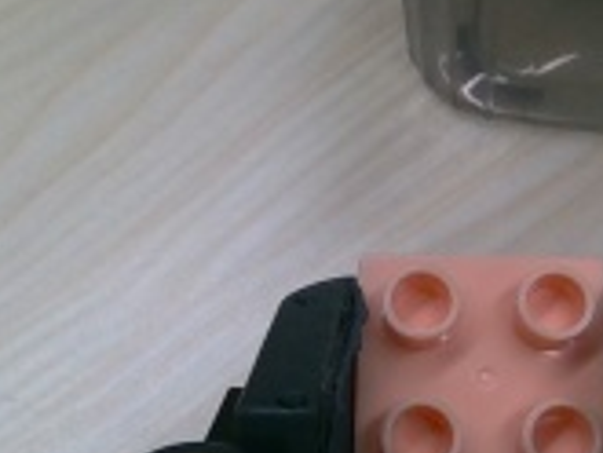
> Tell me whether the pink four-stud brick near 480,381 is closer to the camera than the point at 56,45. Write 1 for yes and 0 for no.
1
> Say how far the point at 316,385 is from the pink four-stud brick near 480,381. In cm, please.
3.2 cm
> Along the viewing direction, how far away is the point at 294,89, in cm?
23.1 cm
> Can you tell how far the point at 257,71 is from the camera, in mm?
236 mm
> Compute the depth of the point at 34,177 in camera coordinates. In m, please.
0.228 m
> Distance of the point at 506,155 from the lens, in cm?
21.3 cm
